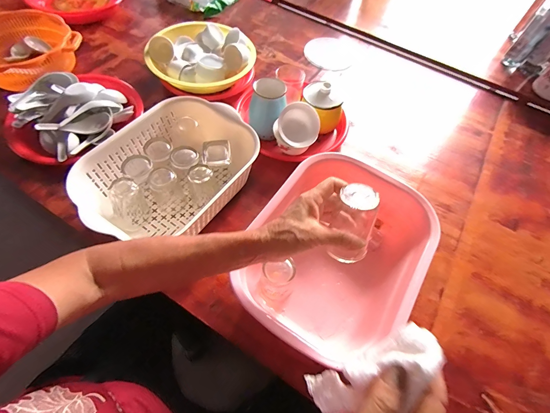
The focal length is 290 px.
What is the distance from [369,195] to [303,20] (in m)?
0.83

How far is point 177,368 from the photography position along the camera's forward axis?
817 millimetres

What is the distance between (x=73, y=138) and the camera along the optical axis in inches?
22.48

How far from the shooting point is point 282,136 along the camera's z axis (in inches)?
22.96

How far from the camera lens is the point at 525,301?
50.2 cm

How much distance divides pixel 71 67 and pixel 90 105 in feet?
0.73

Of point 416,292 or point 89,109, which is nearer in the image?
point 416,292

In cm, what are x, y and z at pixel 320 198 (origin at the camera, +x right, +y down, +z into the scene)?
(5.3, -0.9, 34.2)

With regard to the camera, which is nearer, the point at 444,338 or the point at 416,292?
the point at 416,292

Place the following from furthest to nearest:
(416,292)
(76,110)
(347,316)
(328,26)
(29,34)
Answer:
1. (328,26)
2. (29,34)
3. (76,110)
4. (347,316)
5. (416,292)

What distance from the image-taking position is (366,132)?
694 mm

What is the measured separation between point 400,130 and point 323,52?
33.6 cm

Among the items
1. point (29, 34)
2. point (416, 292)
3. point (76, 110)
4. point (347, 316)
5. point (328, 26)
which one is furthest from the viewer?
point (328, 26)

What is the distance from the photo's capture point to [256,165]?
1.991ft

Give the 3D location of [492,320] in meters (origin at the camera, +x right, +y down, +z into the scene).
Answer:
(0.358, 0.187, 0.482)

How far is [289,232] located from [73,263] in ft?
0.73

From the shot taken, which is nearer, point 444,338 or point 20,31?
point 444,338

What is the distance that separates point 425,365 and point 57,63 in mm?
896

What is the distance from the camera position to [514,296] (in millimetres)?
506

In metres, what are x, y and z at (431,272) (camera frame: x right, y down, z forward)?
(0.282, 0.119, 0.528)

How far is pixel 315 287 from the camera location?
490 mm

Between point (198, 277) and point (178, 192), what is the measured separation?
0.904 ft

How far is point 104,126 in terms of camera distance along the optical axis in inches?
23.32
